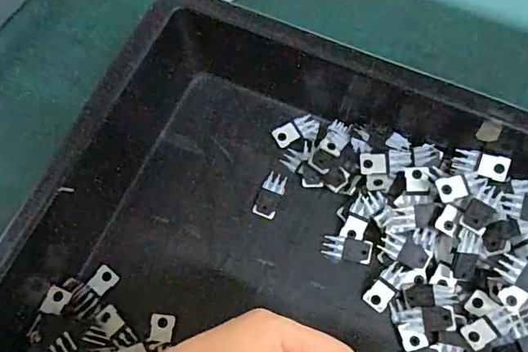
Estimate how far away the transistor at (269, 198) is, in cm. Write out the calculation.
Edge pixels: (278, 173), (260, 217)
Real size ~ 3.4 cm
Apparent size = sqrt((278 - 260)**2 + (217 - 173)**2) = 48 px
Focal length ~ 480 px
Depth = focal length * real size / apparent size = 480 * 3.4 / 48 = 34.0 cm
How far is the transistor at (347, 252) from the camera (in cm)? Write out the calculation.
Edge pixels: (321, 245), (372, 253)
Real size ~ 3.6 cm
Apparent size = sqrt((372 - 321)**2 + (253 - 245)**2) = 52 px
Depth = focal length * real size / apparent size = 480 * 3.6 / 52 = 33.2 cm
